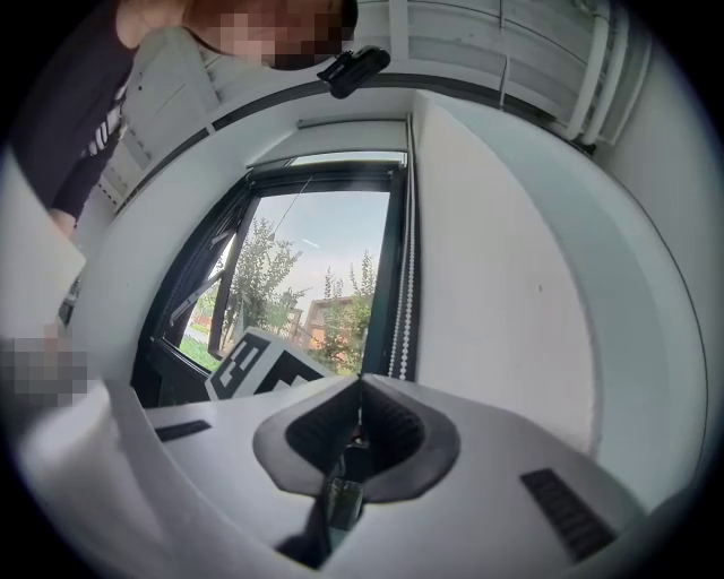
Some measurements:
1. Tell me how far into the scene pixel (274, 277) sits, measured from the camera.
It's roughly 55.9 centimeters from the lens.
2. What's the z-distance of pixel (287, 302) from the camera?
That's 52.9 centimeters.
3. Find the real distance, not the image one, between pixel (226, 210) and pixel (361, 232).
~56.3 centimeters
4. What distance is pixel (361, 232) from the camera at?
56.0 centimeters, roughly.
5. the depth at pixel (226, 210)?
Roughly 54.4 centimeters from the viewpoint.
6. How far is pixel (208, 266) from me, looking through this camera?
Close to 53.3 centimeters.
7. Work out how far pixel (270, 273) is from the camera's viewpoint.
The camera is 56.5 centimeters from pixel (270, 273).
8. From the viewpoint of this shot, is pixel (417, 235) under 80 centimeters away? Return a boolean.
True
